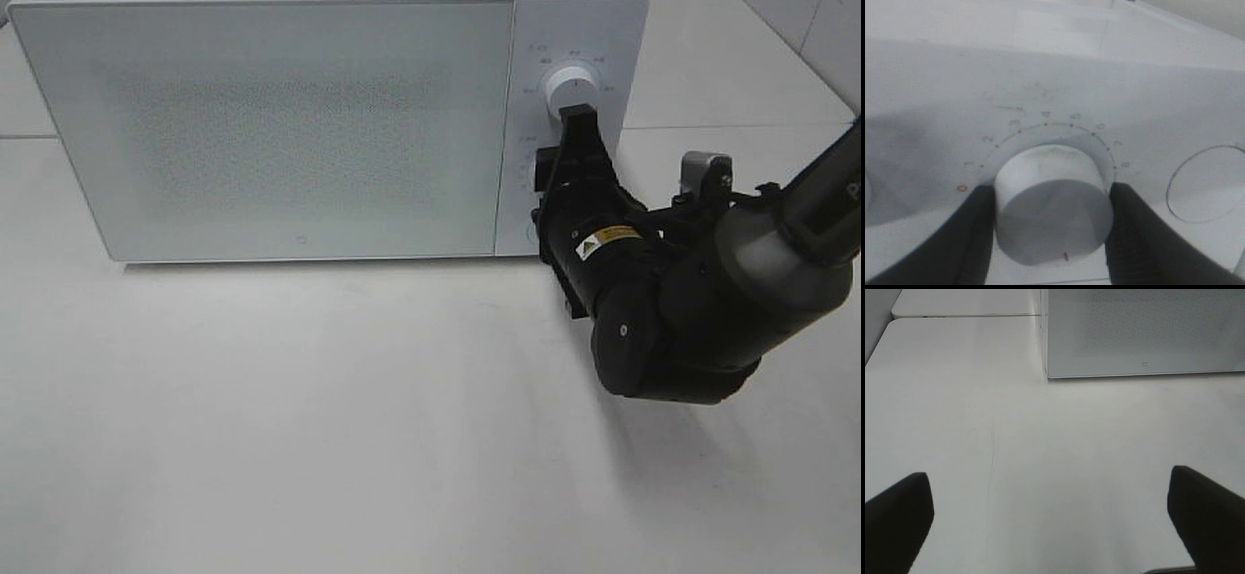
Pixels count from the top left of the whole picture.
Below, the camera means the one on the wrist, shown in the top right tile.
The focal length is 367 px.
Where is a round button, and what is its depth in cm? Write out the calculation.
Location: (1210, 184)
Endpoints: (1176, 217), (1243, 151)
Apparent size = √((1243 - 1176)² + (217 - 151)²) = 94 px
Real size ≈ 3.3 cm
Depth = focal length × real size / apparent size = 367 × 3.3 / 94 = 12.9 cm
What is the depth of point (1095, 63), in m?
0.102
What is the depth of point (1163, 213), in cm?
13.4
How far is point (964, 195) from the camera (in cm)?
11.7
